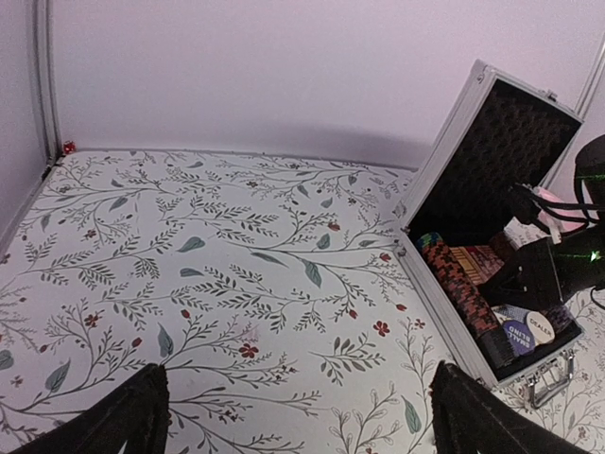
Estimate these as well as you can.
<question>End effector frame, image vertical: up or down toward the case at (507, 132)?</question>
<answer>Up.</answer>
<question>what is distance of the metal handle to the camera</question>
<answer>Approximately 236 mm.</answer>
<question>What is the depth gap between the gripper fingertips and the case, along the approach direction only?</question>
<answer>Approximately 244 mm.</answer>
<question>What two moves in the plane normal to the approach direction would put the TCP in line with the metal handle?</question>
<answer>248 mm to the right, 178 mm down.</answer>
